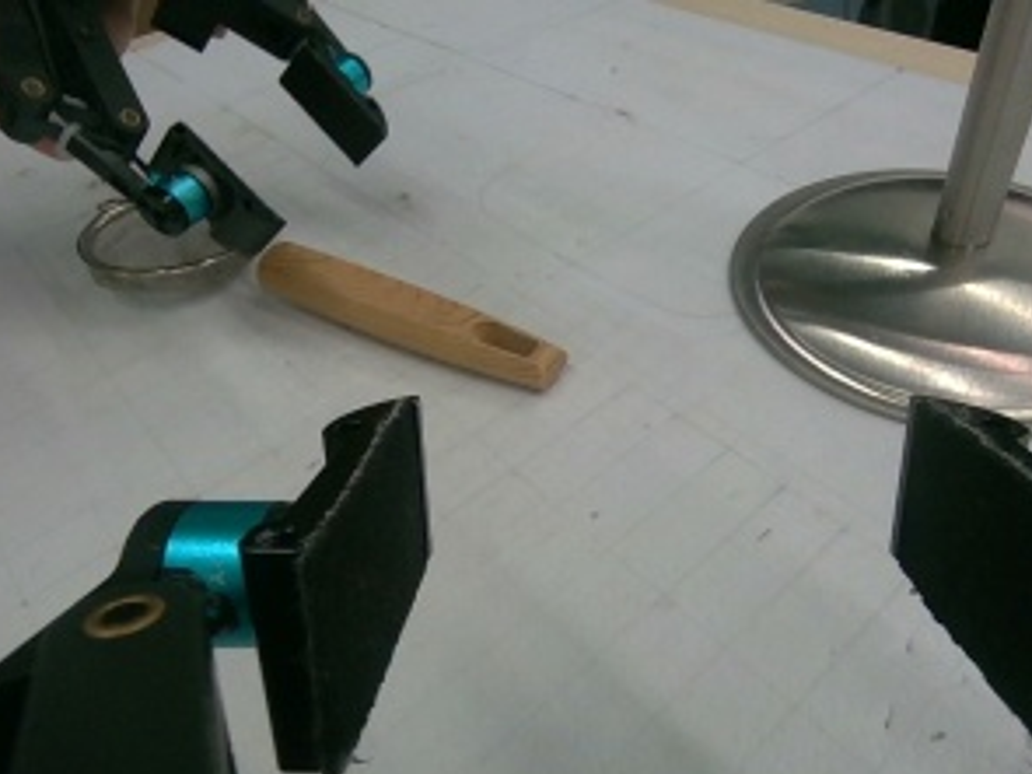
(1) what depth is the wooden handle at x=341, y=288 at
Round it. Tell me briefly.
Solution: The camera is separated from the wooden handle at x=341, y=288 by 26 cm.
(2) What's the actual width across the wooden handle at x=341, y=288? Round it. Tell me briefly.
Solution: Width-wise, the wooden handle at x=341, y=288 comes in at 2 cm.
